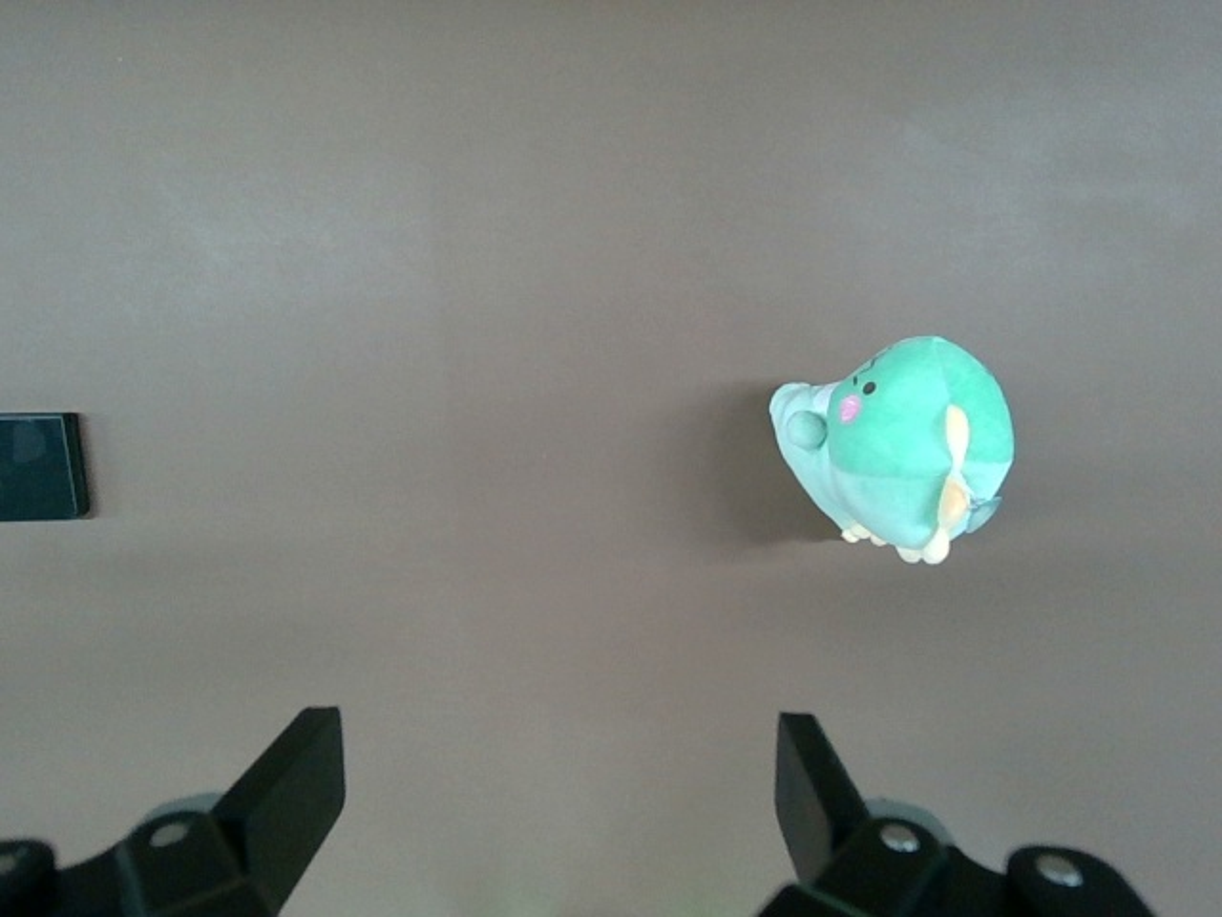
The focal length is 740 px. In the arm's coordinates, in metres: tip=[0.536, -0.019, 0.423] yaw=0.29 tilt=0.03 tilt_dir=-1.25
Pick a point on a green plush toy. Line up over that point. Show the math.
Green plush toy: at (902, 447)
Going straight down, the gripper lands at: (596, 459)
Gap right in the picture ~ 0.173 m
Gap up in the picture ~ 0.029 m
Picture right, in the arm's axes = (cos(yaw), sin(yaw)) = (cos(0.29), sin(0.29)) = (0.958, 0.286)
Picture up, in the arm's axes = (-sin(yaw), cos(yaw)) = (-0.286, 0.958)
Move = gap right * picture right + gap up * picture up = 0.173 * (0.958, 0.286) + 0.029 * (-0.286, 0.958) = (0.157, 0.077) m
New position = tip + move = (0.536, -0.019) + (0.157, 0.077) = (0.693, 0.058) m
Length of the move = sqrt(0.157**2 + 0.077**2) = 0.175 m
Lined up before the move (within 0.02 m)? 0.175 >= 0.02, so no
